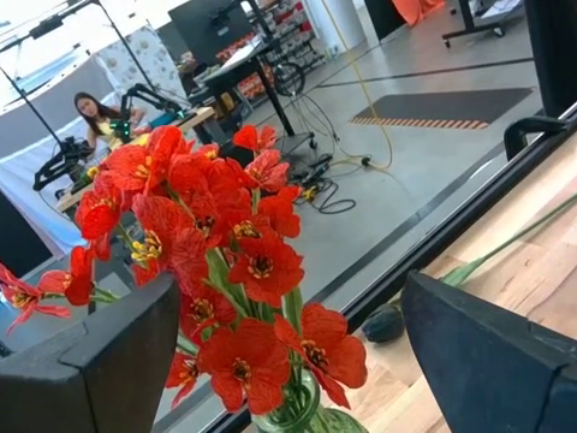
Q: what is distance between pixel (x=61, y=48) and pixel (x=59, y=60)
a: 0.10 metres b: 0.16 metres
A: a: 0.10 metres
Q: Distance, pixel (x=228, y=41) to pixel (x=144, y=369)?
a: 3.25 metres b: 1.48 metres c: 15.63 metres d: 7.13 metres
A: a: 3.25 metres
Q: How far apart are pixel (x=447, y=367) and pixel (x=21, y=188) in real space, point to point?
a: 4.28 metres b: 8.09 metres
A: a: 4.28 metres
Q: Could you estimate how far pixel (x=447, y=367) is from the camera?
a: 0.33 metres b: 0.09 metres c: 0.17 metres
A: b: 0.09 metres
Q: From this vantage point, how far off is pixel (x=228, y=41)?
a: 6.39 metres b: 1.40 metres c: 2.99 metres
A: c: 2.99 metres
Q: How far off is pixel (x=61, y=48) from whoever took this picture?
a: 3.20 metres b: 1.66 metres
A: a: 3.20 metres
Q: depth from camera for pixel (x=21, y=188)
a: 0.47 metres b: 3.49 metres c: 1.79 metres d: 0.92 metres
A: b: 3.49 metres
